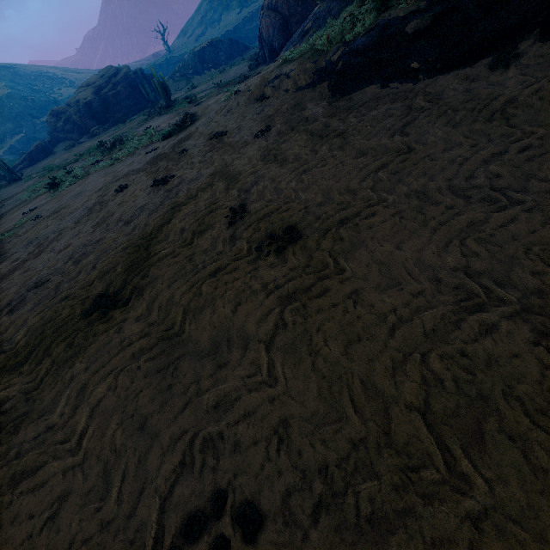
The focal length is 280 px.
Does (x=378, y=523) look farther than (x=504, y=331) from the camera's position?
No

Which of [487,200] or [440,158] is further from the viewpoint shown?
[440,158]

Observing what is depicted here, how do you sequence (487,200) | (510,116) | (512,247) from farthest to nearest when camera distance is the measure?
(510,116), (487,200), (512,247)

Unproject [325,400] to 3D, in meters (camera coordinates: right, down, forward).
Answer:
(0.40, 0.99, 2.17)

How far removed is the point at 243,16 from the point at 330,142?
72.9 metres

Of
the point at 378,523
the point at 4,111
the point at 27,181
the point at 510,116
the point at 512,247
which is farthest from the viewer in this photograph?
the point at 4,111

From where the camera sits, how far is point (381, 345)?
232 cm

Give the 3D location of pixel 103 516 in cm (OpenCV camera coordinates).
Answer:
(-130, 184, 209)

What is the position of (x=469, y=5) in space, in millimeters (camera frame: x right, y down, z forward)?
(3863, -5346, 5457)

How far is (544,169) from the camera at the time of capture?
306 centimetres

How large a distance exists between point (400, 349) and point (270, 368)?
3.70ft

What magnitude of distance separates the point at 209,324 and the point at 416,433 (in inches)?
88.0

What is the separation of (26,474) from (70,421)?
0.49m

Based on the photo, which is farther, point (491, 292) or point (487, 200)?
point (487, 200)

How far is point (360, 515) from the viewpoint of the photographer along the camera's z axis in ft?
5.29

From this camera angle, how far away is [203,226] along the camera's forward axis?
5094 millimetres

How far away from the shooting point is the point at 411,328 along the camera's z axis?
7.61 feet

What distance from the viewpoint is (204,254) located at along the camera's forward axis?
438 centimetres

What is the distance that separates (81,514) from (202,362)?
4.66 ft

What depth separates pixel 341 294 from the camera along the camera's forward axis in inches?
112

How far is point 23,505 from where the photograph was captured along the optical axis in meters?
2.32

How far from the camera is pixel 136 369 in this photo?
3072 mm

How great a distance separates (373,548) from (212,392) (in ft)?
5.12
